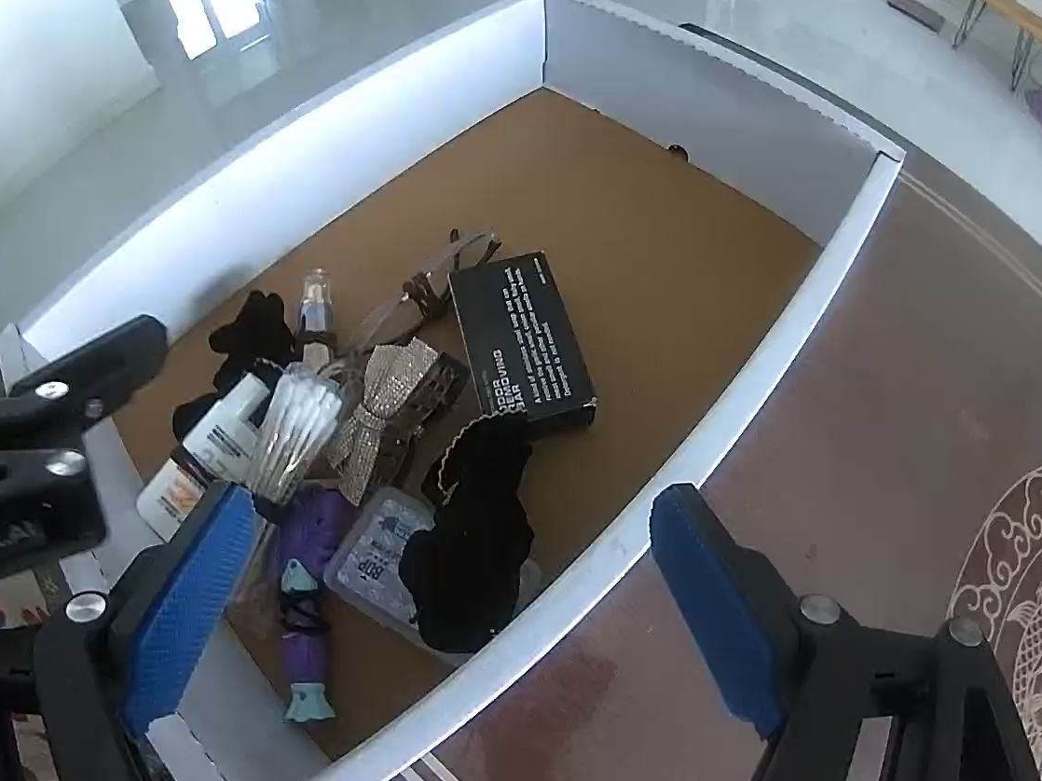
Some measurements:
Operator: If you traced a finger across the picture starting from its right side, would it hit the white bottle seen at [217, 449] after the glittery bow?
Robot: yes
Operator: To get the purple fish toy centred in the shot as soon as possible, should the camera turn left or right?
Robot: left
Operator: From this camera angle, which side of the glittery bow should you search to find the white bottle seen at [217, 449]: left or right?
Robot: left
